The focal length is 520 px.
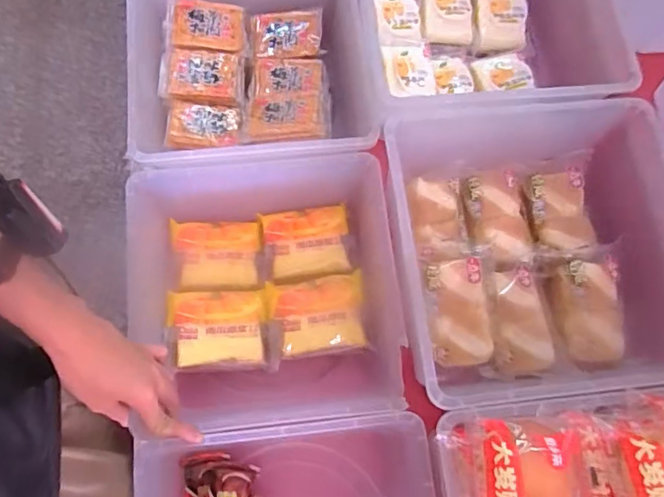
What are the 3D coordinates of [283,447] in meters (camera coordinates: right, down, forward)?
(-0.062, 0.254, 0.661)

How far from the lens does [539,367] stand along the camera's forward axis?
0.568 meters

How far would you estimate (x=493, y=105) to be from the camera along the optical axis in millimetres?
565

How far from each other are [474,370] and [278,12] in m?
0.556

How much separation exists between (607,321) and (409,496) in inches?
12.49

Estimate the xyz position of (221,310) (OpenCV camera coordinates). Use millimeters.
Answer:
(-140, 79, 653)

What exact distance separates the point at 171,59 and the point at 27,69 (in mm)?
1101

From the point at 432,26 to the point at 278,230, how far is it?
0.350 metres

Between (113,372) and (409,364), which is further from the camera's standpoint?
(409,364)

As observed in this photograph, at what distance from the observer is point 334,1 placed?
29.12 inches

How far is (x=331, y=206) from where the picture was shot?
0.706m

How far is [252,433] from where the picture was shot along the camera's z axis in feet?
1.755

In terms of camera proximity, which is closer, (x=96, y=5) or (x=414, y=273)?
(x=414, y=273)

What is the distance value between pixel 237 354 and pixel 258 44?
0.440m

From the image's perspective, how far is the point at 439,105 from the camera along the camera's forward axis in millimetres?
555

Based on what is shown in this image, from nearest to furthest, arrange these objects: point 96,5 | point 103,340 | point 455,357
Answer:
point 103,340 < point 455,357 < point 96,5

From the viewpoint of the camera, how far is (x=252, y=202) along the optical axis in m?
0.700

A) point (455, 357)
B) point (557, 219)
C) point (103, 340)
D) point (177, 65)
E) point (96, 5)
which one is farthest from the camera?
point (96, 5)

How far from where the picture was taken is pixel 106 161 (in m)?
1.454

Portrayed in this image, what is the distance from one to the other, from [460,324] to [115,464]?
437 mm

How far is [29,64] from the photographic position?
1527 mm

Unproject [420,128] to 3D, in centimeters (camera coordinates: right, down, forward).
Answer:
(9.4, -12.8, 56.0)

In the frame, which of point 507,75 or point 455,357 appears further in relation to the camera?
point 507,75
